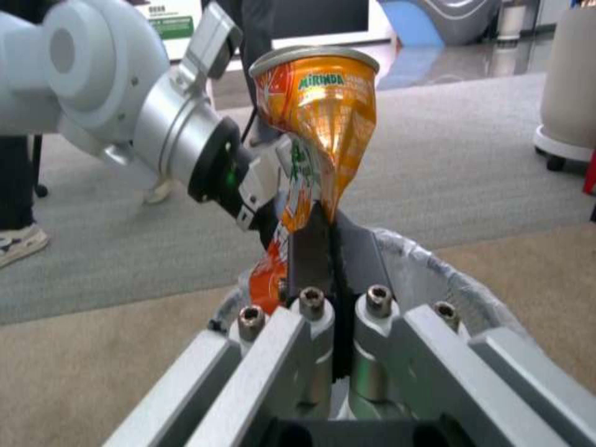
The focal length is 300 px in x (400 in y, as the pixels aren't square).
- point <566, 120> z distance from camera (millimeters): 1290
- point <20, 365> camera range (millimeters): 719
- point <175, 284> z-depth (millimeters): 925
- point <126, 321> depth (from camera) (millimeters): 812
- closer one (point <181, 325>, point <557, 72>): point <181, 325>
- point <143, 318> depth from viewpoint (millimeters): 820
